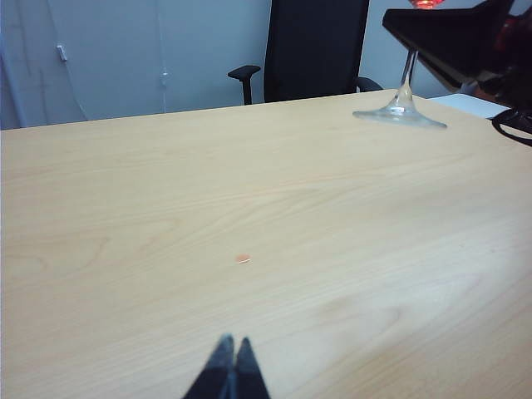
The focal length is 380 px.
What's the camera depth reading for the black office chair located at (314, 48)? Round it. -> 179 cm
